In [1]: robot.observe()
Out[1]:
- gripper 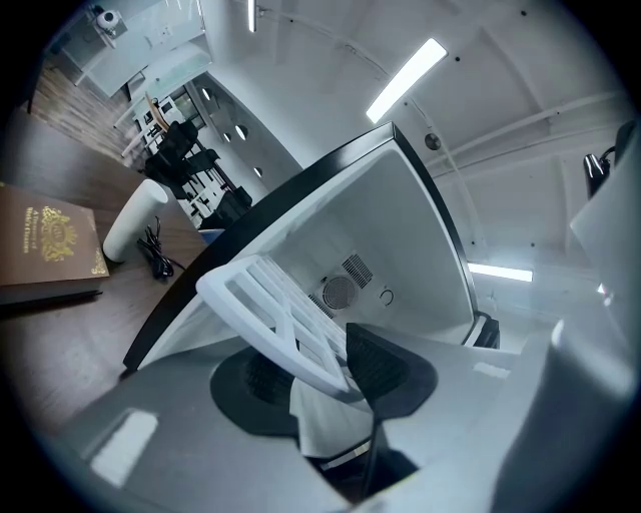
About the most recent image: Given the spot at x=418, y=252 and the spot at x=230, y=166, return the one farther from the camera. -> The spot at x=230, y=166.
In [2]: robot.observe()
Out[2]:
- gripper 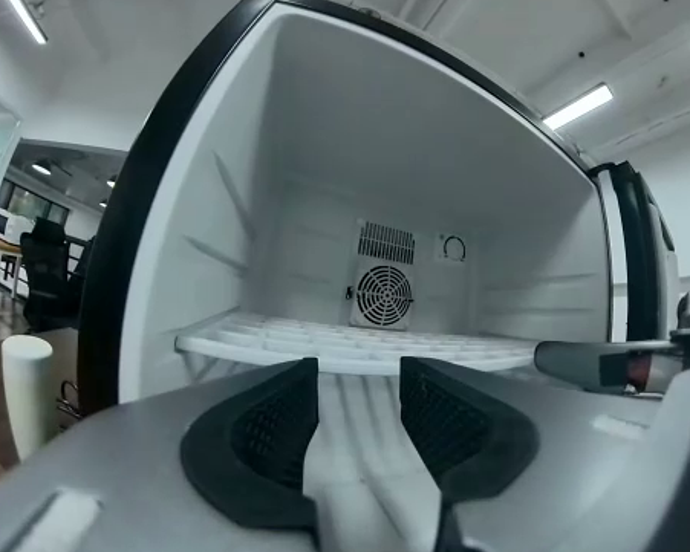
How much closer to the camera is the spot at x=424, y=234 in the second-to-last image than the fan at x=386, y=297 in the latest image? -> 10.5 cm.
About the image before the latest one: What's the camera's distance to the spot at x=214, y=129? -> 311.9 cm.
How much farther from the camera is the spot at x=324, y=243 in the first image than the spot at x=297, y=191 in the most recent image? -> 6.0 cm.
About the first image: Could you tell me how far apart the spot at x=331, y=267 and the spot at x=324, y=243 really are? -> 5.6 cm.
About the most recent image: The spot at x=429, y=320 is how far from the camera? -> 32.9 cm.
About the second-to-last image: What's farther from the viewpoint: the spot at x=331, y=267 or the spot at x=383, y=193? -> The spot at x=331, y=267.
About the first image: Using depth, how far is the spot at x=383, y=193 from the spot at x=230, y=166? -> 457.8 cm.
